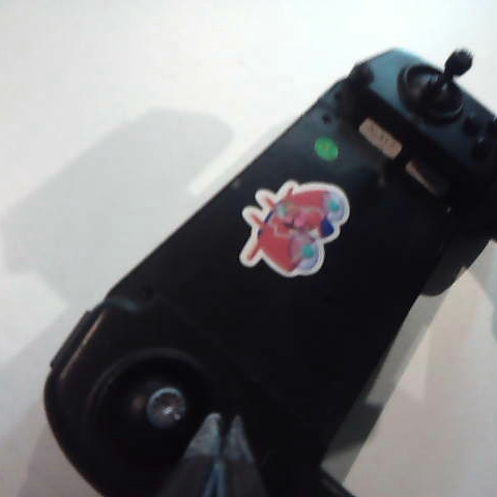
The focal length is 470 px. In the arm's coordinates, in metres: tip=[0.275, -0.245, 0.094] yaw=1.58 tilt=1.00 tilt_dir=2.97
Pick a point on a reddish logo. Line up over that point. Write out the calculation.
Reddish logo: pixel (298, 217)
Where the gripper would land: (182, 456)
Offset right in the picture ~ 0.031 m
Offset up in the picture ~ 0.080 m
Picture right, in the arm's axes = (cos(yaw), sin(yaw)) = (cos(1.58), sin(1.58)) = (-0.009, 1.000)
Picture up, in the arm's axes = (-sin(yaw), cos(yaw)) = (-1.000, -0.009)
Move = offset right * picture right + offset up * picture up = 0.031 * (-0.009, 1.000) + 0.080 * (-1.000, -0.009) = (-0.080, 0.030) m
Goal = tip + move = (0.275, -0.245) + (-0.080, 0.030) = (0.195, -0.215) m
Length of the move = sqrt((-0.080)**2 + 0.030**2) = 0.085 m
Lined up to begin with (within 0.02 m)? 0.085 >= 0.02, so no
